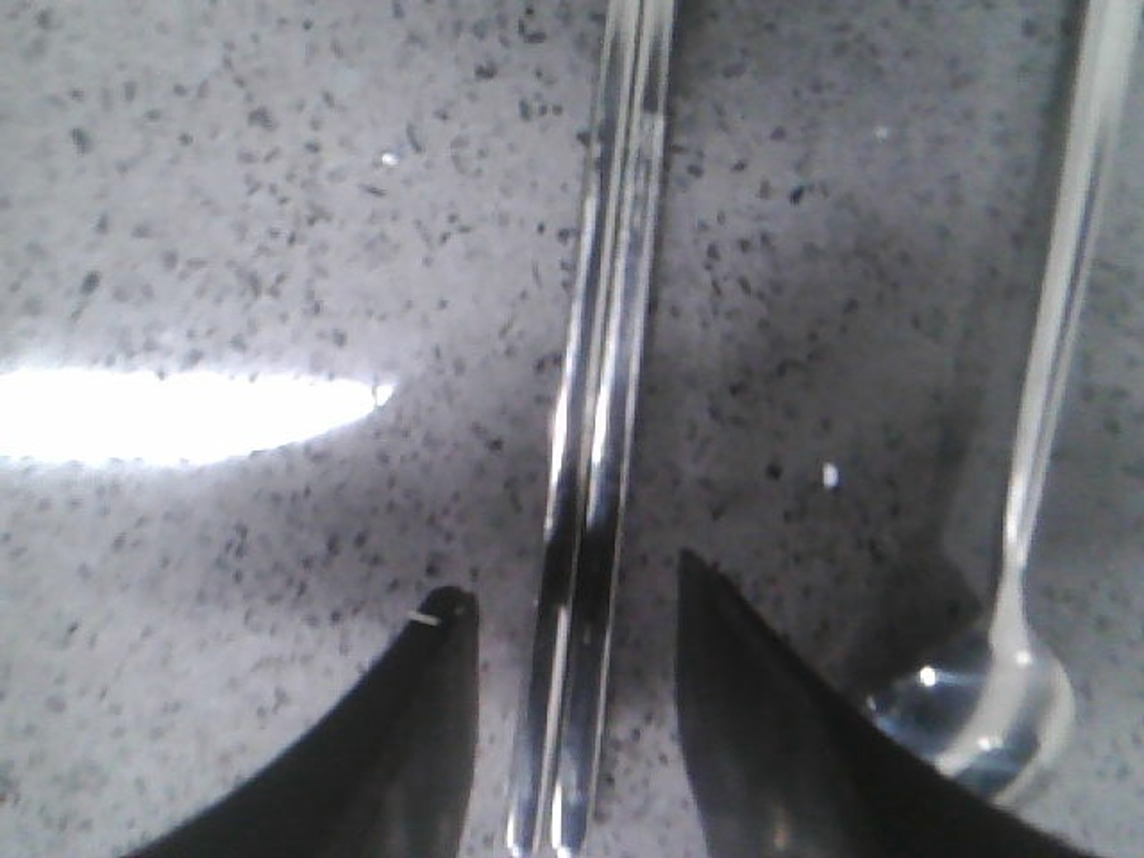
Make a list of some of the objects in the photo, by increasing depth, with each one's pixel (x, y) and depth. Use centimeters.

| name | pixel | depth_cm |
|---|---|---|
| metal chopstick | [615, 404] | 13.2 |
| metal chopstick | [533, 757] | 14.2 |
| metal spoon | [992, 708] | 14.5 |

